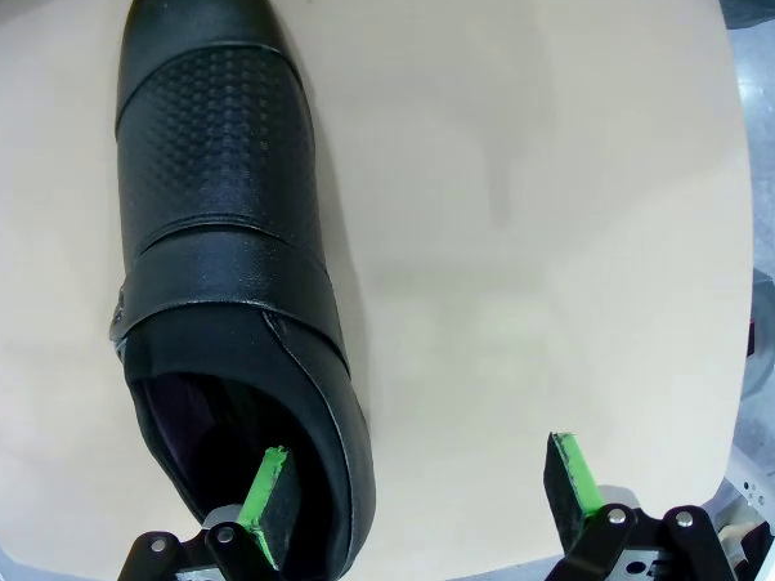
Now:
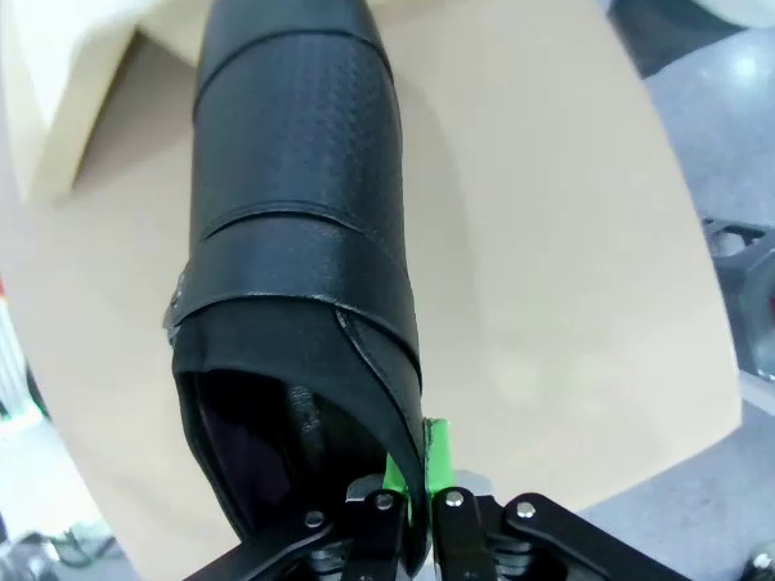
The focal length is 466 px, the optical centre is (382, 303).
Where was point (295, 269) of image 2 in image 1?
moved
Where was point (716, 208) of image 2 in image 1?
hidden
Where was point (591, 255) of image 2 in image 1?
[632, 272]
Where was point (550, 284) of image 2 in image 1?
[572, 296]
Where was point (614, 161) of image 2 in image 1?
[692, 161]
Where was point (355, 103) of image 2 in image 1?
moved
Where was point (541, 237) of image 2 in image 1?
[579, 231]
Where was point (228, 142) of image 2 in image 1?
moved
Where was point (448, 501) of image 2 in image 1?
on the gripper
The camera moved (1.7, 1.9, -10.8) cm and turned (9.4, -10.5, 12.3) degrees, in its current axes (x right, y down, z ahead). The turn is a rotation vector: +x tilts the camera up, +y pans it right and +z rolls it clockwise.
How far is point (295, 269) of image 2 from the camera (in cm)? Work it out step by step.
In image 1: it moved, so can't triangulate
Depth by eye ~ 10.2 cm
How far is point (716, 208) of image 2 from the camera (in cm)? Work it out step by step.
In image 1: hidden, so can't triangulate
Depth by eye ~ 104.4 cm
